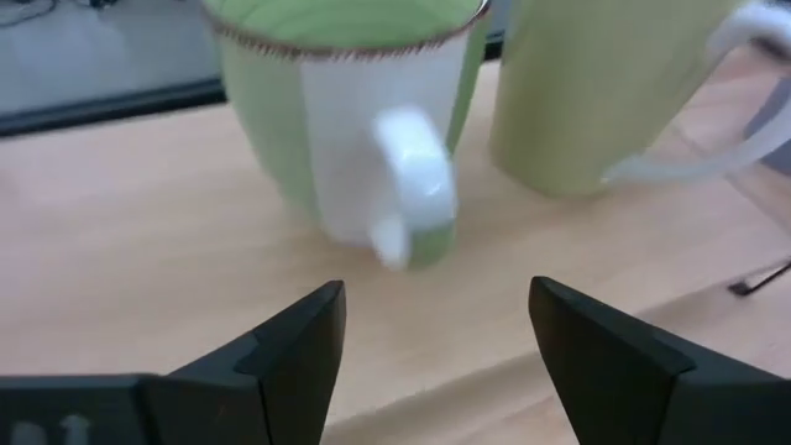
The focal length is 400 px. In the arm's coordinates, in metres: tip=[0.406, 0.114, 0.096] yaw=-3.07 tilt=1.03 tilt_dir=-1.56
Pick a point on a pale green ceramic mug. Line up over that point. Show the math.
Pale green ceramic mug: pixel (350, 72)
Going straight down, the gripper lands at: (408, 373)
Error right in the image ≈ -0.027 m
Error up in the image ≈ 0.040 m
Image right, in the arm's axes = (cos(yaw), sin(yaw)) = (cos(-3.07), sin(-3.07)) = (-0.997, -0.072)
Image up, in the arm's axes = (-sin(yaw), cos(yaw)) = (0.072, -0.997)
Move = error right * image right + error up * image up = -0.027 * (-0.997, -0.072) + 0.040 * (0.072, -0.997) = (0.030, -0.038) m
Goal = tip + move = (0.406, 0.114) + (0.030, -0.038) = (0.436, 0.076) m
Length of the move = sqrt(0.030^2 + (-0.038)^2) = 0.048 m
Already lined up (within 0.02 m)? 0.048 >= 0.02, so no
